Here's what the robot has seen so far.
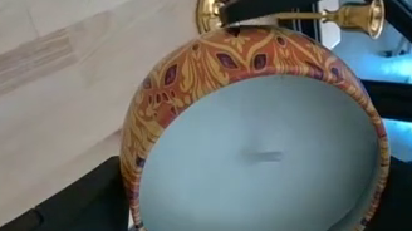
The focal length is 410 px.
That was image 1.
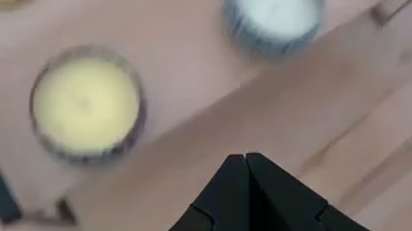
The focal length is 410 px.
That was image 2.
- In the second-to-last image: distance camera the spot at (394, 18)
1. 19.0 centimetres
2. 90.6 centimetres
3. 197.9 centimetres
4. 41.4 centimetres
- 4. 41.4 centimetres
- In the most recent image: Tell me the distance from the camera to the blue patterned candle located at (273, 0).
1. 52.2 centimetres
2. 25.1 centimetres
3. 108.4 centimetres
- 2. 25.1 centimetres
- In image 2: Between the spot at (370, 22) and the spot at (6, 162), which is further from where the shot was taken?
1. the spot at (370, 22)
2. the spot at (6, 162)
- 1. the spot at (370, 22)
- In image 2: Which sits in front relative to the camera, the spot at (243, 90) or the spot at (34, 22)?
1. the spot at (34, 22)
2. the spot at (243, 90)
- 1. the spot at (34, 22)
